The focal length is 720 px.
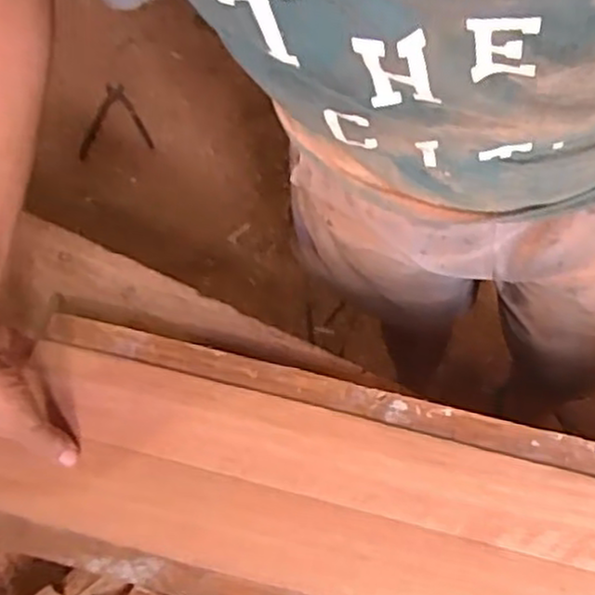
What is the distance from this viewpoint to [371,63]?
375 millimetres

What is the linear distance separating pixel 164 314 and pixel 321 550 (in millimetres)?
269

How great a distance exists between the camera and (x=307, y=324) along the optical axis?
56.62 inches

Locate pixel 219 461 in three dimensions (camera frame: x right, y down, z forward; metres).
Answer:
(-0.061, 0.136, 0.600)

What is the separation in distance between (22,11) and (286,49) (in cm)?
17.2

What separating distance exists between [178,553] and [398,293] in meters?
0.388

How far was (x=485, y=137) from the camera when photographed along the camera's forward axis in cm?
44.8

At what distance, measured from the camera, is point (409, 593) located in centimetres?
52.2

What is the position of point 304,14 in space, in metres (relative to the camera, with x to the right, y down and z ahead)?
(0.006, -0.129, 0.352)

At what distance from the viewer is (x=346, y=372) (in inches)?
25.05

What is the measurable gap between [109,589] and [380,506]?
311 millimetres

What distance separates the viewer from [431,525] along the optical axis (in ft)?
1.782

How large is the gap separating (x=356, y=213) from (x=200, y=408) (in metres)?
0.218

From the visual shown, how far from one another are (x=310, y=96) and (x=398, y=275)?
0.372 metres

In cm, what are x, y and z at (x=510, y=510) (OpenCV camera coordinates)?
(16.6, 16.7, 53.1)

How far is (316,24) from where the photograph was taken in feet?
1.174

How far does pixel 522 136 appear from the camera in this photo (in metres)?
0.446

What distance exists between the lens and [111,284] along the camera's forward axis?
73.5 centimetres
